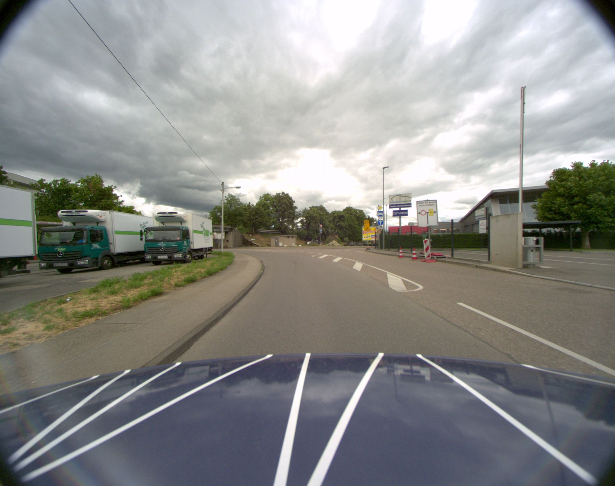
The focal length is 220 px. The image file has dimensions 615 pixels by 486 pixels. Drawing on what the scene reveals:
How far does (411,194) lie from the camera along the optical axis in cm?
4028

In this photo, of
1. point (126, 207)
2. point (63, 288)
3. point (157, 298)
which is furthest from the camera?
point (126, 207)

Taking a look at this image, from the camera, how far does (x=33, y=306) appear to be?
5.72 meters

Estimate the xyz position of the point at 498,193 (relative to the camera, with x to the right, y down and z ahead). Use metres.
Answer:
(32.15, -8.70, 36.61)

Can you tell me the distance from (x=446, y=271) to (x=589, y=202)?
70.7 feet

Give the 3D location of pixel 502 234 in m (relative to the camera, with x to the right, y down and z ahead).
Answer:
(7.77, -0.45, 8.67)

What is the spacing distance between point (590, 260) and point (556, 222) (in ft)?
30.3

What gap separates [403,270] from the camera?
10618 millimetres

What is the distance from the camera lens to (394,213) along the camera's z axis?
41465 mm

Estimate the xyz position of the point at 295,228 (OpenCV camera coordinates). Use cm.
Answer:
(-410, -545, 6914)

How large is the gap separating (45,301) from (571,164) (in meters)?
38.3

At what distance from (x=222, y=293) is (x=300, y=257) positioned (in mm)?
14441

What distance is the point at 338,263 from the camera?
597 inches

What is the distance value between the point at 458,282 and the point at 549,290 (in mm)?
2148

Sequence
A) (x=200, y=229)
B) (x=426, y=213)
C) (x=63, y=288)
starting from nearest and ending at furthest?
(x=63, y=288)
(x=426, y=213)
(x=200, y=229)

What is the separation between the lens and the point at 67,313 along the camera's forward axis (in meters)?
4.62

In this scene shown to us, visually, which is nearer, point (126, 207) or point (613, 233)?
point (613, 233)

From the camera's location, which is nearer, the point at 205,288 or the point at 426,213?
the point at 205,288

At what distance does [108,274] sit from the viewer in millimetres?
11058

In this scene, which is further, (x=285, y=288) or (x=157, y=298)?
(x=285, y=288)

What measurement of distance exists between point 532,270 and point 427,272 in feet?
11.3

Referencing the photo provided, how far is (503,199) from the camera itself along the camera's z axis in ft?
124

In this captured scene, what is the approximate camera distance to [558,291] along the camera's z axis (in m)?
5.87
